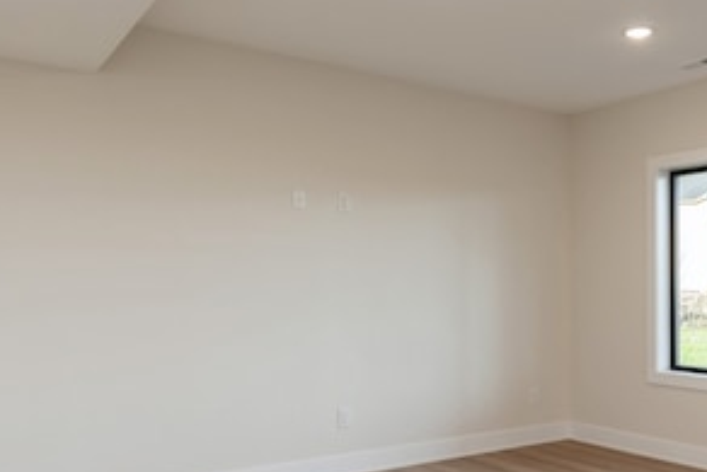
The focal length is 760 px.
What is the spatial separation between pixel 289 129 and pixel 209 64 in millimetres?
573

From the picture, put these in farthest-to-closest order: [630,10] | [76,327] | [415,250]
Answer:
1. [415,250]
2. [76,327]
3. [630,10]

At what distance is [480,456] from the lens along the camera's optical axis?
5249 millimetres

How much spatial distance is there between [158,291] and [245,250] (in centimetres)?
53

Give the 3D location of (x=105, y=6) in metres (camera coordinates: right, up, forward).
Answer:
(-0.99, 0.95, 3.49)

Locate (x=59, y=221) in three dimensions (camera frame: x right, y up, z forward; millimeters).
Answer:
(-1477, 62, 4334)

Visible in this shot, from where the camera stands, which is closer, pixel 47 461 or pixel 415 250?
pixel 47 461

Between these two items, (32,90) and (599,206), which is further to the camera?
(599,206)

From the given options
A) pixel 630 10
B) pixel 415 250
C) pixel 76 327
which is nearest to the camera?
pixel 630 10

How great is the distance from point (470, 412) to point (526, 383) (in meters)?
0.56

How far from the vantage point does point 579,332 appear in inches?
226

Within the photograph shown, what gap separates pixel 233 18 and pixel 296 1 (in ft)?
1.57

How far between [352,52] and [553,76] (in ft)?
4.30

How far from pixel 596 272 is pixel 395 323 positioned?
1.68 metres

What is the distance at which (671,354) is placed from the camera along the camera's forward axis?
16.7 feet

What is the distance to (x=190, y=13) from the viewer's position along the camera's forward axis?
4.18 meters

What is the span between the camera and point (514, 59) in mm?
4562

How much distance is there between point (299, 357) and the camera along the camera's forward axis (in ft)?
15.7

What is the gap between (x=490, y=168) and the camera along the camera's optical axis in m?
5.57

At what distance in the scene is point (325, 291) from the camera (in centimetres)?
490

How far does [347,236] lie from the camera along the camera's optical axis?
197 inches

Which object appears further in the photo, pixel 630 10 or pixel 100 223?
pixel 100 223

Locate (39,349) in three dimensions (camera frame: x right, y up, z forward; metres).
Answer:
(-1.56, -0.60, 4.25)
